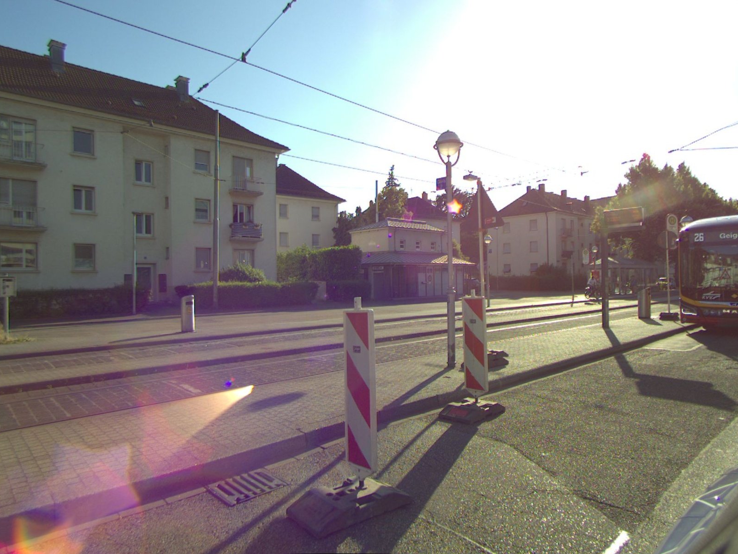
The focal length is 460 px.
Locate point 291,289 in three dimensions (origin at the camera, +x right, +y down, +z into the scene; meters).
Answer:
(-4.49, 0.68, 26.33)

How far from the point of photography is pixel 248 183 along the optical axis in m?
29.4

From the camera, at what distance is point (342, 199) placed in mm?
52155

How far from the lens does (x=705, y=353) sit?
9373mm

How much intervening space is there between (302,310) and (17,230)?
14.0m

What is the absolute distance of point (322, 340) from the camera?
35.1 feet

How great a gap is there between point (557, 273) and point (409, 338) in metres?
47.0

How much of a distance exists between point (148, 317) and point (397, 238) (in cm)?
2113

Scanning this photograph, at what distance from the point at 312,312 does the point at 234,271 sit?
280 inches

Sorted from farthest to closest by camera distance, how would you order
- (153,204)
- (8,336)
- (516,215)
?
(516,215)
(153,204)
(8,336)

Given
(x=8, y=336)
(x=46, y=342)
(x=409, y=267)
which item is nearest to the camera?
(x=46, y=342)

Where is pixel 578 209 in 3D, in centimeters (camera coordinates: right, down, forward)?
(2952, -915, 6651)

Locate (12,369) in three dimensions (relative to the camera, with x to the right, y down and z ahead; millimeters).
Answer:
(-6634, 1656, 8155)

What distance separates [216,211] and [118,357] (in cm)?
1968

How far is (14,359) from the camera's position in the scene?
30.0 feet

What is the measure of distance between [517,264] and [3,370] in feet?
210

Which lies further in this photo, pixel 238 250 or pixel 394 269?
pixel 394 269

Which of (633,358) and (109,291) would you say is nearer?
(633,358)

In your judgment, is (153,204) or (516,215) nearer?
(153,204)

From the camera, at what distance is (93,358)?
918 cm

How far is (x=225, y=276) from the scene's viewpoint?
2538 cm

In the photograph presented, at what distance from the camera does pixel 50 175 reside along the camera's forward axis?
21756mm

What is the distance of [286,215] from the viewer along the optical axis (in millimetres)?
48043
